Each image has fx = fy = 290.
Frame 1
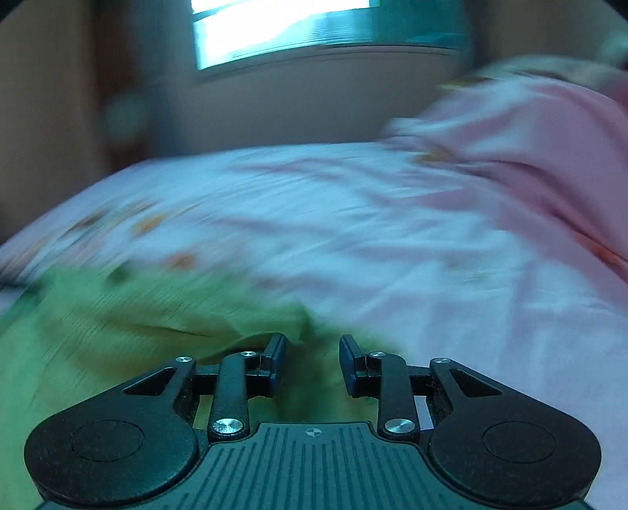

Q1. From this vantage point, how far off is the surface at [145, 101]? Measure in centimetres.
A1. 157cm.

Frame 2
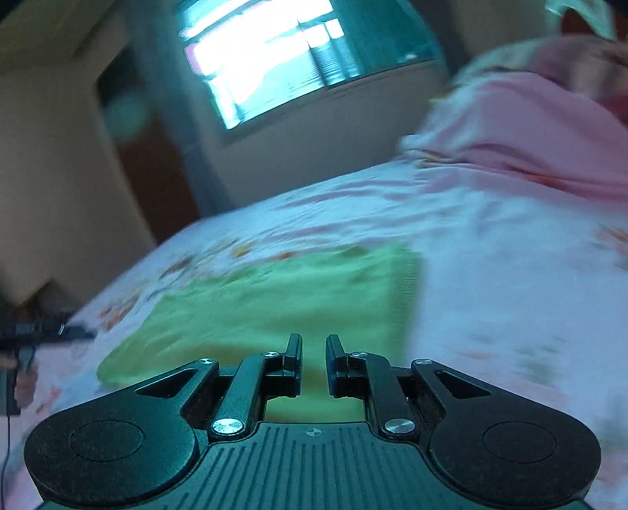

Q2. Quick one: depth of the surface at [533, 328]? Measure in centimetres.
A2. 17cm.

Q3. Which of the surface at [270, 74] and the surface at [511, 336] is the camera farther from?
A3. The surface at [270, 74].

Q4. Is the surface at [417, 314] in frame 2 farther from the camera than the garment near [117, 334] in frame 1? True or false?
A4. True.

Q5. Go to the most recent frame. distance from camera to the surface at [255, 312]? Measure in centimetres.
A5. 35cm.

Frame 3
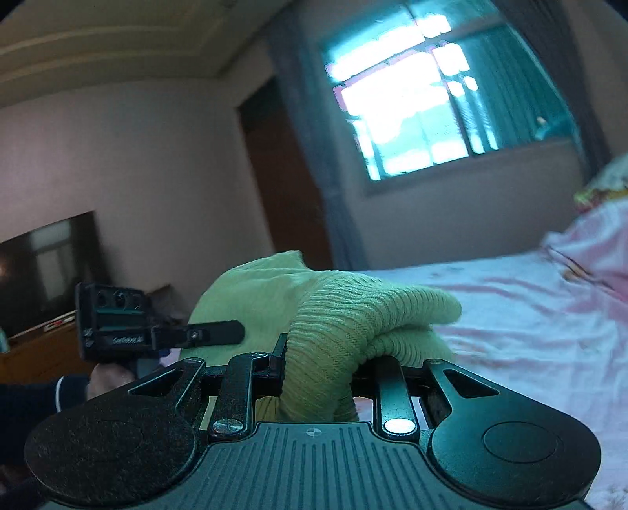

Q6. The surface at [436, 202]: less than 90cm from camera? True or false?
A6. False.

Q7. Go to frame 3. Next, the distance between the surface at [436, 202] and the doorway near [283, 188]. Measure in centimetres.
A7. 144cm.

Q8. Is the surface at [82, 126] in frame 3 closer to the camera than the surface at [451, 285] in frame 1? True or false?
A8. False.

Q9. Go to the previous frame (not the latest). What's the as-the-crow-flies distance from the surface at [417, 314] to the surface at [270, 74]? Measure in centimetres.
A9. 204cm.

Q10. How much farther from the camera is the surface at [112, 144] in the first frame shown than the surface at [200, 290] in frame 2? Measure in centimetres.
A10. 137cm.

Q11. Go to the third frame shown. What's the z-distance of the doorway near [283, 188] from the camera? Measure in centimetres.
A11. 264cm.

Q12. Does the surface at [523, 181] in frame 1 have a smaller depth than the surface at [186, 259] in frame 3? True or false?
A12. True.

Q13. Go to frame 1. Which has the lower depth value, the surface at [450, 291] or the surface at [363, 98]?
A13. The surface at [450, 291].

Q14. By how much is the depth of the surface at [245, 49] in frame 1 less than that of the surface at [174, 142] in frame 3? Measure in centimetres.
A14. 101cm.

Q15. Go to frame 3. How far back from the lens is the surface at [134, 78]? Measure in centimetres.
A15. 212cm.

